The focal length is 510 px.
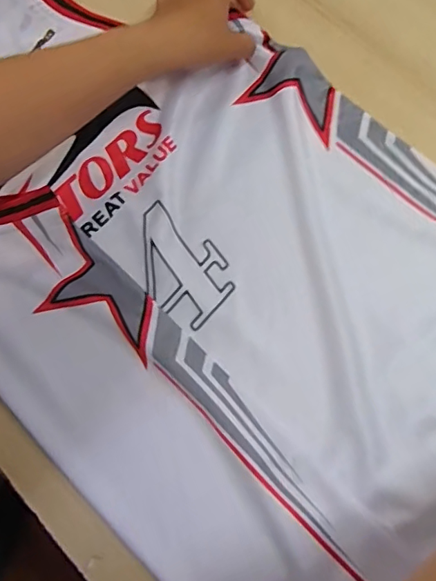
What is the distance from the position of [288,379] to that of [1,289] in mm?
251

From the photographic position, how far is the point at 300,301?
436mm

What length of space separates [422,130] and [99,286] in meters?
0.339

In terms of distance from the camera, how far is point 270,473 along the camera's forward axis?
398mm

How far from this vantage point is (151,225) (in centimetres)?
43.0

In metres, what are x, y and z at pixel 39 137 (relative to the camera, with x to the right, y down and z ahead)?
(-0.129, -0.111, 0.345)

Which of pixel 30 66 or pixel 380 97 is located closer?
pixel 30 66

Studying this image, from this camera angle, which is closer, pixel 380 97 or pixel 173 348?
pixel 173 348

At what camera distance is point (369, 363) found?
0.428 metres

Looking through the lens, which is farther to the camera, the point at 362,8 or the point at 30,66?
the point at 362,8

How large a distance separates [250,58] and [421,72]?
0.165 m

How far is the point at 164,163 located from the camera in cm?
43.9

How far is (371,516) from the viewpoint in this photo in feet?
1.284

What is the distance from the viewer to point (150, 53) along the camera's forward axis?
1.202ft

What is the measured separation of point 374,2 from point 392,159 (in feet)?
0.540

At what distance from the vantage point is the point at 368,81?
0.497 meters

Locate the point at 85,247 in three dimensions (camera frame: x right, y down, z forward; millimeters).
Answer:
(-115, -39, 423)

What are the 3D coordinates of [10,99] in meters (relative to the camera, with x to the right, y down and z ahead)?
(-0.135, -0.125, 0.308)

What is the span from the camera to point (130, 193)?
1.440ft

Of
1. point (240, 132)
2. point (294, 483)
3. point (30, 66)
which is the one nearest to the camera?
point (30, 66)

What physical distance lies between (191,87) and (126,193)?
117mm

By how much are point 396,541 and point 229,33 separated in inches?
16.28

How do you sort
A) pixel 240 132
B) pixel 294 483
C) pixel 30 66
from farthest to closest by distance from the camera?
pixel 240 132 > pixel 294 483 > pixel 30 66
